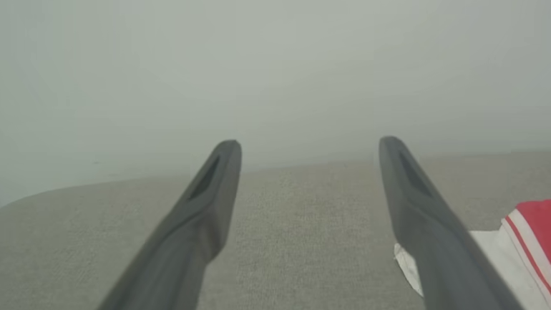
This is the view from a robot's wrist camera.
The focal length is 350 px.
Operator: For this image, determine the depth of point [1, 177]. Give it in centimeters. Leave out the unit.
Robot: 73.5
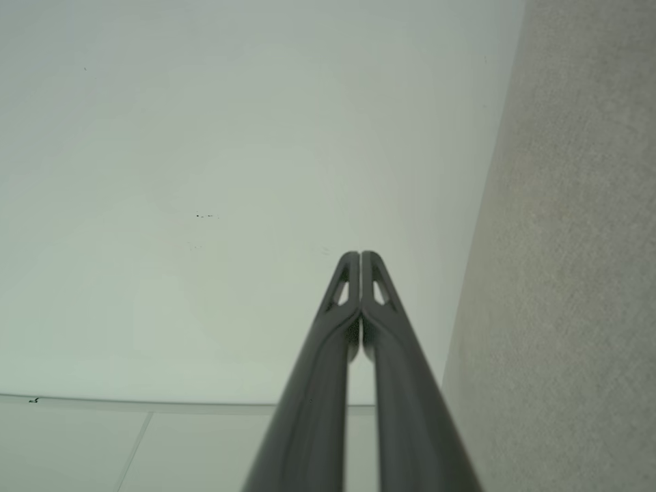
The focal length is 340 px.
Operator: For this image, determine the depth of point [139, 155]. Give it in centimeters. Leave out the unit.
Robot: 46.2
